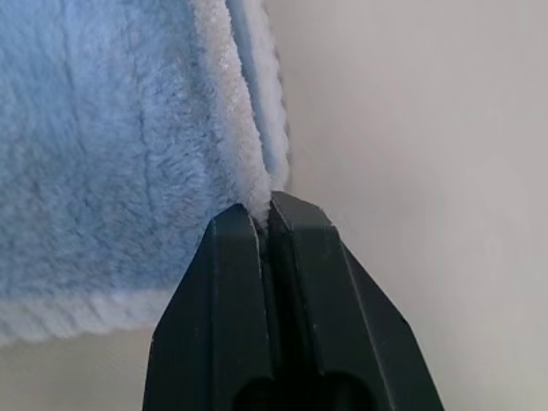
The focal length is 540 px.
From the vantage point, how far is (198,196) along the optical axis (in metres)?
0.097

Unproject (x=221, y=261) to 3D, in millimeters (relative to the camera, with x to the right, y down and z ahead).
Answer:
(-7, 7, 72)

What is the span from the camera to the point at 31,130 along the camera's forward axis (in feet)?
0.306

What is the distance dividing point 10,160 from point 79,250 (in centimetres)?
2.0

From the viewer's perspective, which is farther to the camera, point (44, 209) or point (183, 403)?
point (44, 209)

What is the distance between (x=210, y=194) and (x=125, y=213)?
0.016 metres

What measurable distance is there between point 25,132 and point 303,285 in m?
0.059

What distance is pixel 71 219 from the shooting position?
0.093 meters

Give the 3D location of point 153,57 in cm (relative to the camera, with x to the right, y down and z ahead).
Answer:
(-2.3, -2.9, 10.1)

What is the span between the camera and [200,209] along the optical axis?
0.097 metres

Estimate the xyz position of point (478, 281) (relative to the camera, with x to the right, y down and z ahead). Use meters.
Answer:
(0.051, 0.019, 0.144)

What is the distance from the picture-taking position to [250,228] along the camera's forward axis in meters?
0.081

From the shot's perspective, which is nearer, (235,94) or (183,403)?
(183,403)

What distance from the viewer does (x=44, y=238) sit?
0.298 feet

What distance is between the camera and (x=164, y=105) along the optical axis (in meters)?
0.100

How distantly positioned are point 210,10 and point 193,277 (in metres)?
0.052

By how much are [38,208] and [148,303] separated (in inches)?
1.02

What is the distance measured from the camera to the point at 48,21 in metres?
0.098

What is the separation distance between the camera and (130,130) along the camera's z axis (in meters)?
0.098

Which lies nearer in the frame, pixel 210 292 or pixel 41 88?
pixel 210 292

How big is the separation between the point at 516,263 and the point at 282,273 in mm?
100
